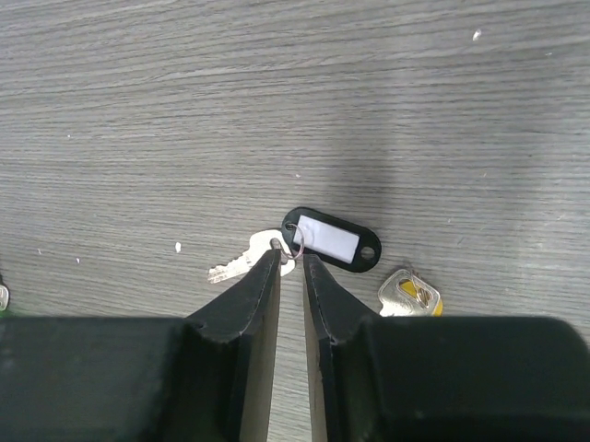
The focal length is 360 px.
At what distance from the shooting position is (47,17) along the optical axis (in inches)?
8.03

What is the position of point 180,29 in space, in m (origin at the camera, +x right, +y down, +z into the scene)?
(-0.058, -0.095, 0.178)

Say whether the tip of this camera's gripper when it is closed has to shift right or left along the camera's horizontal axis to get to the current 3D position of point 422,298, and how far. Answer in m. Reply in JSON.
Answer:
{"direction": "right", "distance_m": 0.059}

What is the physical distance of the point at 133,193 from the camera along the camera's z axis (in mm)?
205

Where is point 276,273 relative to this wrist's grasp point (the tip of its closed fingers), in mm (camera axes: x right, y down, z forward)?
(-5, 2, -11)

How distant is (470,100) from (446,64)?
1.7 cm

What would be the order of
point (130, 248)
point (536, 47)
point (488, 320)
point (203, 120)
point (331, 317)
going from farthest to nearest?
point (130, 248)
point (203, 120)
point (536, 47)
point (331, 317)
point (488, 320)

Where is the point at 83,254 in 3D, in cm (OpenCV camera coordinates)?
(-13.5, 2.2, 22.7)

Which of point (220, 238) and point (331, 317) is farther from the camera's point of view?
point (220, 238)

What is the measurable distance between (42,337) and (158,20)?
191mm

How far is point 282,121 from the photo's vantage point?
6.63 inches

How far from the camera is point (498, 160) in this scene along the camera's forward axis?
0.466 feet

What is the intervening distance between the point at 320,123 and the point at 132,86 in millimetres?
107

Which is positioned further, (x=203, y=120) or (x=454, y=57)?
(x=203, y=120)

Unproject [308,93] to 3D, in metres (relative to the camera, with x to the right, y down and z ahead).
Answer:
(0.005, -0.057, 0.162)

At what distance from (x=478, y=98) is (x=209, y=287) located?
158mm

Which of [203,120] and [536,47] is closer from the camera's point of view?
[536,47]

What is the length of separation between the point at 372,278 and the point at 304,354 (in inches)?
2.22

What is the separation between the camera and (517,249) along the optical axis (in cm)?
14.5

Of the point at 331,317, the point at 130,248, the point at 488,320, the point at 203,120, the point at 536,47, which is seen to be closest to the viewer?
the point at 488,320

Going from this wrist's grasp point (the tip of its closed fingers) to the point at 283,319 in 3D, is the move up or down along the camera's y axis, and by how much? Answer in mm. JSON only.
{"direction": "down", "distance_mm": 33}

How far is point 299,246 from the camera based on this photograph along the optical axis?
17.6cm

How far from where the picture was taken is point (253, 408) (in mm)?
78

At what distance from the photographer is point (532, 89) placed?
0.134 meters

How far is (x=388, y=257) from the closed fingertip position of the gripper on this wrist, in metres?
0.047

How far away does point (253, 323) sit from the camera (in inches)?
3.14
